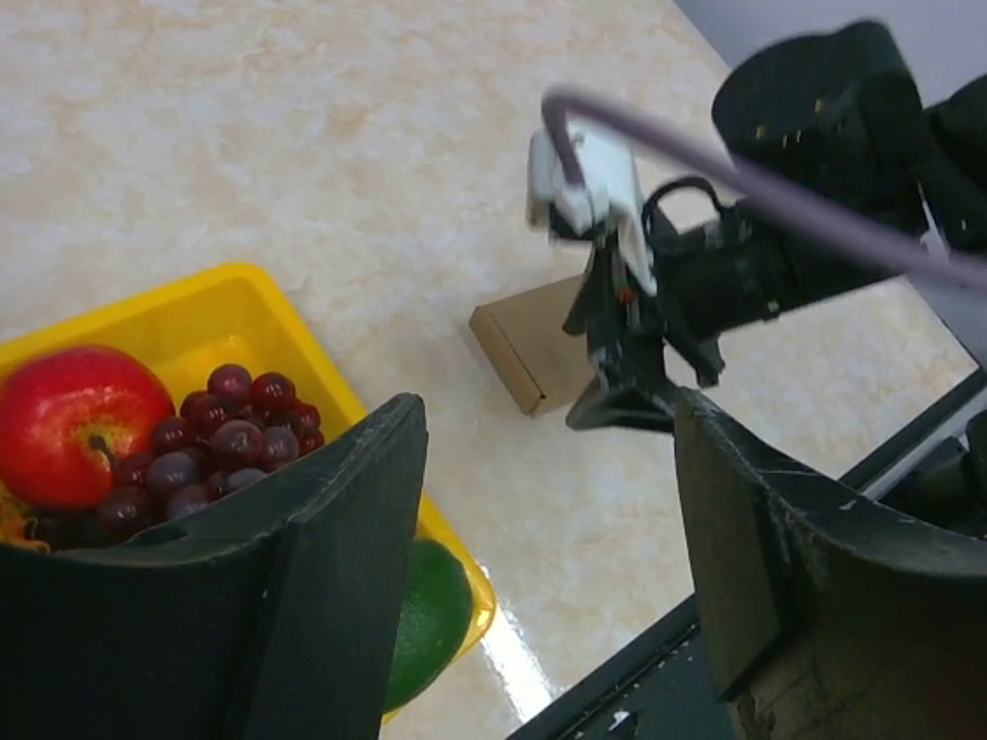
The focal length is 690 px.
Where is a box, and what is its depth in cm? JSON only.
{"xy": [533, 350], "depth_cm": 48.3}
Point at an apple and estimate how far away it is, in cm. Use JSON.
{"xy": [60, 424], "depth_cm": 29.6}
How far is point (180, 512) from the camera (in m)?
0.273
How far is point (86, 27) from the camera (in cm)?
51.5
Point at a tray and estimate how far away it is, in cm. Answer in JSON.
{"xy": [220, 294], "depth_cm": 38.7}
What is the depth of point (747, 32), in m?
0.930
